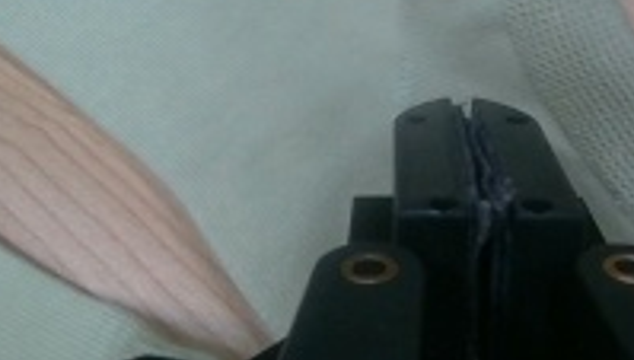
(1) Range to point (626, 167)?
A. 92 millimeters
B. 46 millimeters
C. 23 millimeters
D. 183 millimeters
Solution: A
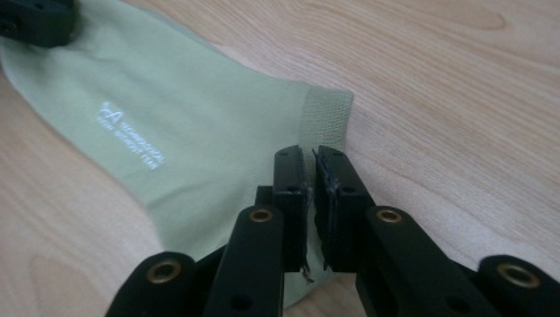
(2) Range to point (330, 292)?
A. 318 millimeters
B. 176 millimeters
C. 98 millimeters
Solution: C
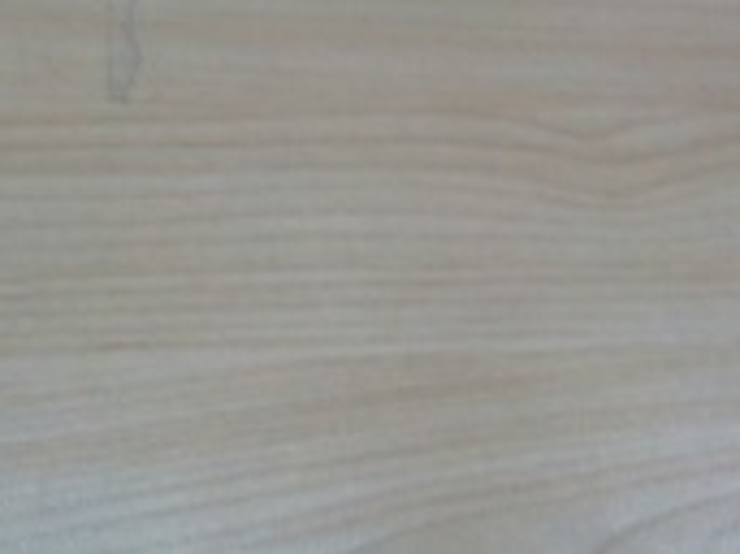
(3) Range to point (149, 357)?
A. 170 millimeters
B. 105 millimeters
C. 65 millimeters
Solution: A
